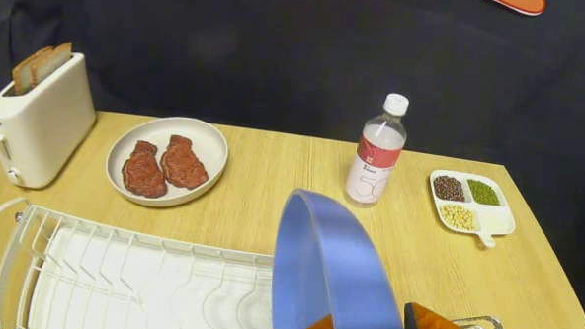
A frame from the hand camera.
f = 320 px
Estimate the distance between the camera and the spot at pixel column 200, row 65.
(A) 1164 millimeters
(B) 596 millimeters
(B)
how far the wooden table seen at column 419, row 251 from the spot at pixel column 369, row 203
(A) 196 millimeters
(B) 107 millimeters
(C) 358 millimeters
(B)
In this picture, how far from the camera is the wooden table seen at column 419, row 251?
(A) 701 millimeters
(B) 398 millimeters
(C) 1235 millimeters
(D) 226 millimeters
(B)
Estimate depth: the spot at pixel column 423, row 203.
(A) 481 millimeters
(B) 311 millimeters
(A)
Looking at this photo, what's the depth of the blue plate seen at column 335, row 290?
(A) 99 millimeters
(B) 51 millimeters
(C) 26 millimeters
(A)
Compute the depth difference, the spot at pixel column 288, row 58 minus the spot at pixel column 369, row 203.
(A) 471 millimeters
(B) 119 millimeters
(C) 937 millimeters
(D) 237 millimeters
(B)
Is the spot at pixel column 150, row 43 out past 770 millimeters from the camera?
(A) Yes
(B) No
(B)
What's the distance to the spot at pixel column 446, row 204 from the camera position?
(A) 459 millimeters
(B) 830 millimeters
(A)
